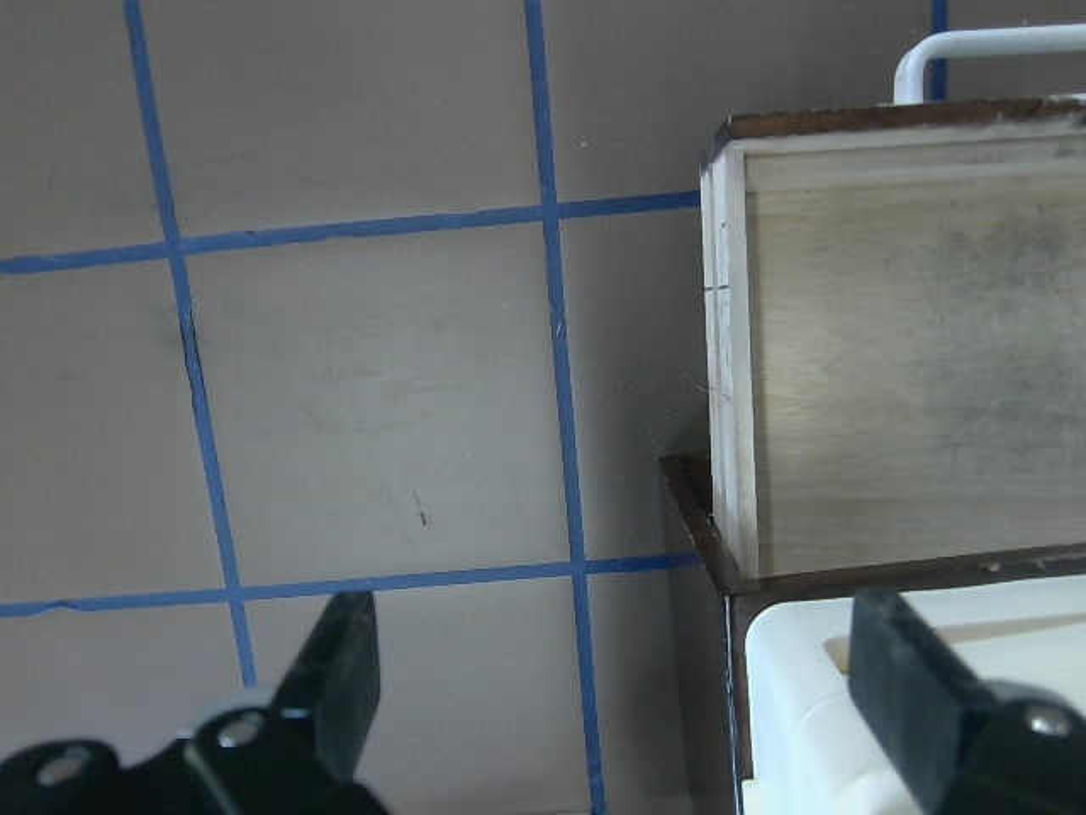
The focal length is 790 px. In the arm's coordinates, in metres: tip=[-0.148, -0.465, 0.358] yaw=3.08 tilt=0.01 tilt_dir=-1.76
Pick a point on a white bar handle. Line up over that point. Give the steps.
White bar handle: at (1039, 38)
Where the gripper would land: (585, 360)
Gap right in the image ~ 0.194 m
Gap up in the image ~ 0.155 m
Image right, in the arm's axes = (cos(yaw), sin(yaw)) = (cos(3.08), sin(3.08)) = (-0.998, 0.062)
Image up, in the arm's axes = (-sin(yaw), cos(yaw)) = (-0.062, -0.998)
Move = gap right * image right + gap up * image up = 0.194 * (-0.998, 0.062) + 0.155 * (-0.062, -0.998) = (-0.203, -0.143) m
Goal = tip + move = (-0.148, -0.465) + (-0.203, -0.143) = (-0.351, -0.608) m
Distance to move = sqrt((-0.203)**2 + (-0.143)**2) = 0.248 m
Lined up already (within 0.02 m)? 0.248 >= 0.02, so no
